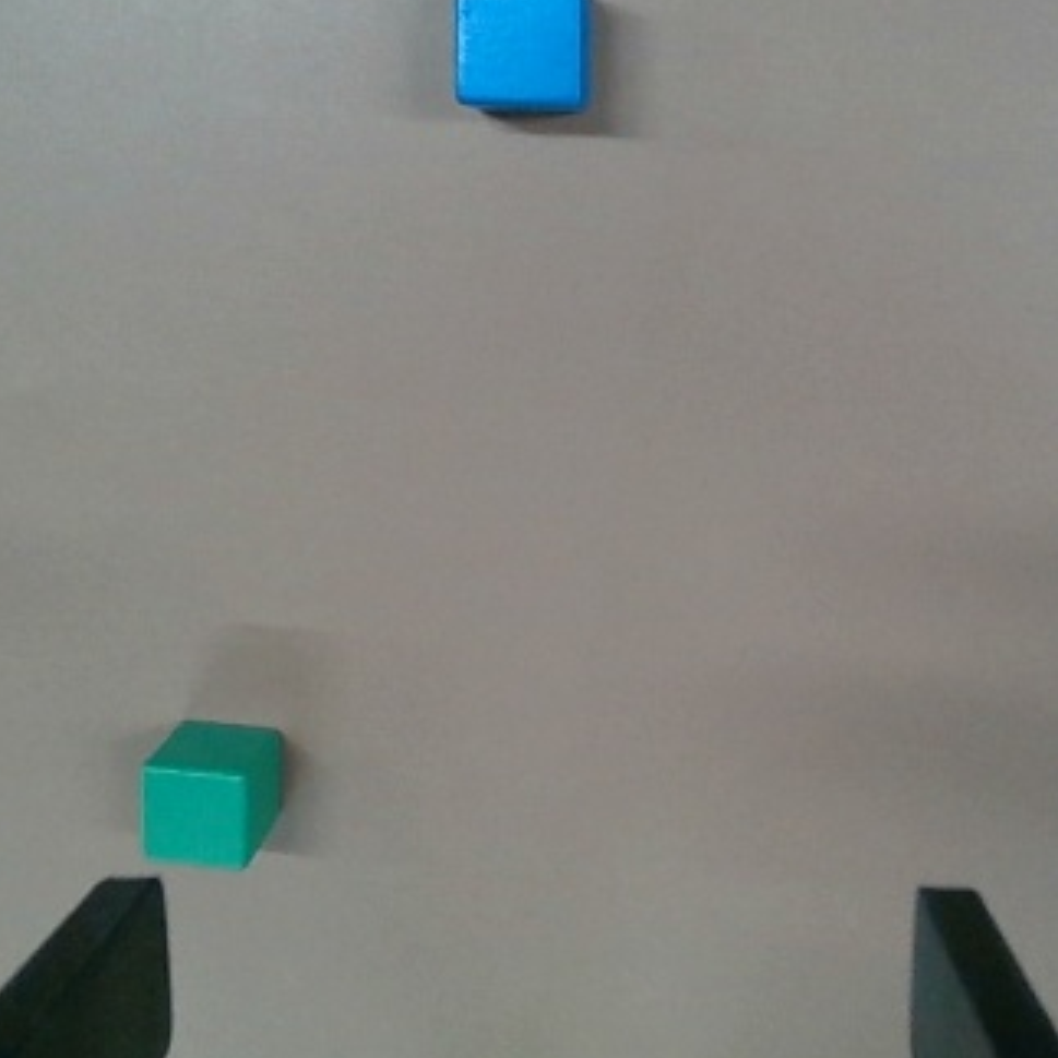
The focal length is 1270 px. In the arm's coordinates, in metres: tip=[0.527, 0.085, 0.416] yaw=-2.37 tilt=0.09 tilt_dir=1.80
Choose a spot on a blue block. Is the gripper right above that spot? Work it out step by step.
Blue block: at (522, 34)
Where the gripper would land: (646, 410)
Offset right in the image ≈ -0.045 m
Offset up in the image ≈ 0.158 m
Image right, in the arm's axes = (cos(yaw), sin(yaw)) = (cos(-2.37), sin(-2.37)) = (-0.717, -0.697)
Image up, in the arm's axes = (-sin(yaw), cos(yaw)) = (0.697, -0.717)
Move = offset right * image right + offset up * image up = -0.045 * (-0.717, -0.697) + 0.158 * (0.697, -0.717) = (0.142, -0.082) m
Target = tip + move = (0.527, 0.085) + (0.142, -0.082) = (0.669, 0.003) m
Distance to move = sqrt(0.142^2 + (-0.082)^2) = 0.164 m
Lined up (within 0.02 m)? 0.164 >= 0.02, so no
